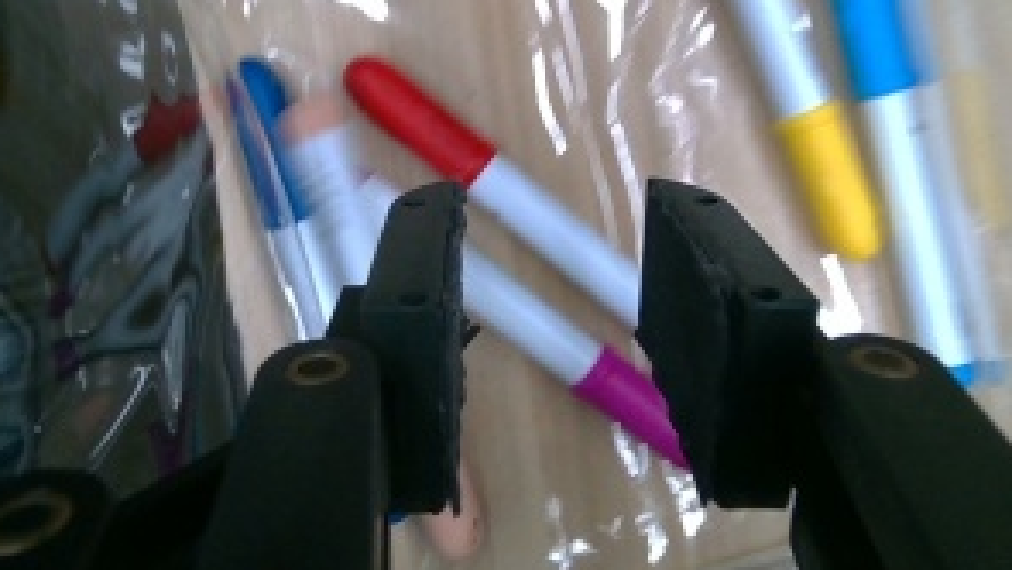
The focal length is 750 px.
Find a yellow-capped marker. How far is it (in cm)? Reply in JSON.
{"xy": [814, 135], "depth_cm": 20.7}
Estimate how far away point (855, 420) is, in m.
0.067
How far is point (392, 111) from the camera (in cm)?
20.6
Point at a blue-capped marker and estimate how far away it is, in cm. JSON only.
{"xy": [886, 77], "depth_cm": 20.7}
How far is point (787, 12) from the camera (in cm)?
20.7
